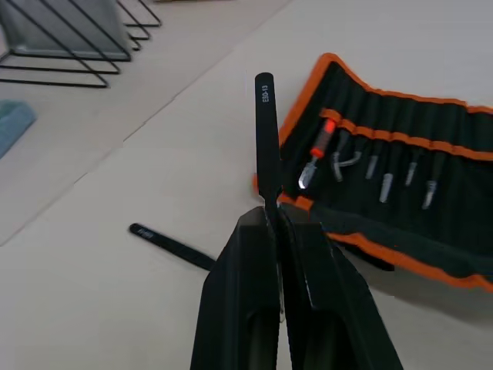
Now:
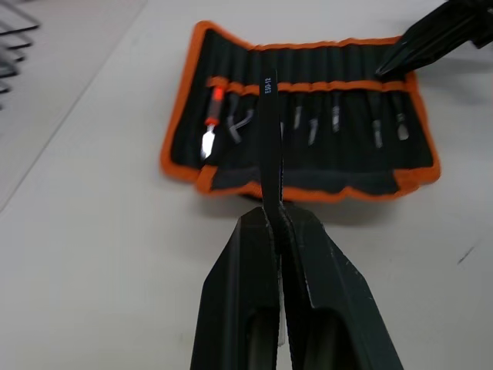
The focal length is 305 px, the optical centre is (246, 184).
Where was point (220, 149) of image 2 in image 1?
[320, 183]
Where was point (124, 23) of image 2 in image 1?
[242, 38]
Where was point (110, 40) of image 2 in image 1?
[226, 50]
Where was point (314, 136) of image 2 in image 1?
[430, 201]
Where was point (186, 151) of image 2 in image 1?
[285, 175]
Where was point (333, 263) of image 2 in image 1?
on the gripper
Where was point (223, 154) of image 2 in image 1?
[321, 189]
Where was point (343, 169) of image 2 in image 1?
[462, 246]
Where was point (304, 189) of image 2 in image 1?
[415, 256]
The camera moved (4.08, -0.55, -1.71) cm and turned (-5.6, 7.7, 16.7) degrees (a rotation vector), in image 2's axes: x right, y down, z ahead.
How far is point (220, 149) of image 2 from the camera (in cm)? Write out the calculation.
Match in image 1: (320, 183)
Lens distortion: small
Corrected for the turn = (320, 183) rotated by (5.6, -7.7, -16.7) degrees = (271, 139)
Parallax in x = 271 - 220 = 51 px
Pixels from centre = 271 - 246 = 25 px
Depth = (focal length * move right - pixels from centre * move ahead) / parallax = (305 * 4.08 - 25 * (-1.71)) / 51 = (1244.4 - (-42.75)) / 51 = 1287.15 / 51 = 25.2 cm
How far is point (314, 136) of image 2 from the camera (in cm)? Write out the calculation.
Match in image 1: (430, 201)
Lens distortion: small
Corrected for the turn = (430, 201) rotated by (5.6, -7.7, -16.7) degrees = (373, 127)
Parallax in x = 373 - 314 = 59 px
Pixels from centre = 373 - 246 = 127 px
Depth = (focal length * move right - pixels from centre * move ahead) / parallax = (305 * 4.08 - 127 * (-1.71)) / 59 = (1244.4 - (-217.17)) / 59 = 1461.57 / 59 = 24.8 cm
